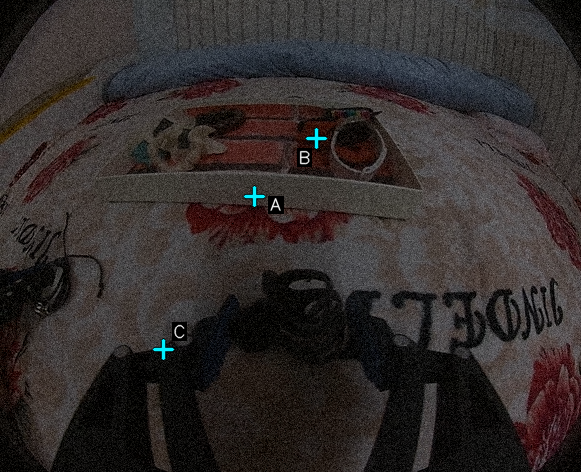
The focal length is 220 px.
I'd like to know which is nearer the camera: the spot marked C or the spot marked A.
That's the spot marked C.
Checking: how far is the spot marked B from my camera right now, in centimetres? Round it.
23 cm from the camera.
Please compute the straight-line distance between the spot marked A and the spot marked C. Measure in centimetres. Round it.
About 14 cm, straight-line.
